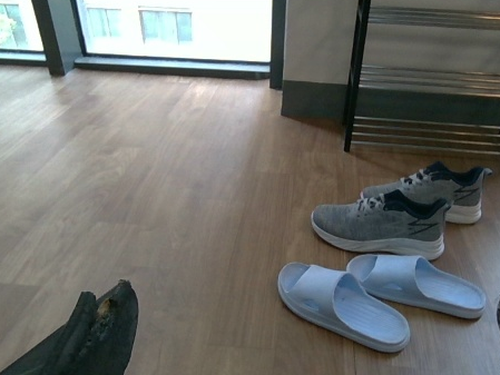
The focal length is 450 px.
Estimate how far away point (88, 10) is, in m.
1.88
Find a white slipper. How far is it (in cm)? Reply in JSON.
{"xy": [324, 296], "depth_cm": 69.4}
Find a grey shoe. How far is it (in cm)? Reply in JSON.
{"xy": [386, 224], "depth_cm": 84.0}
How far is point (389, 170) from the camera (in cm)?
109.3
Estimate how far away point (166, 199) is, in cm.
99.1
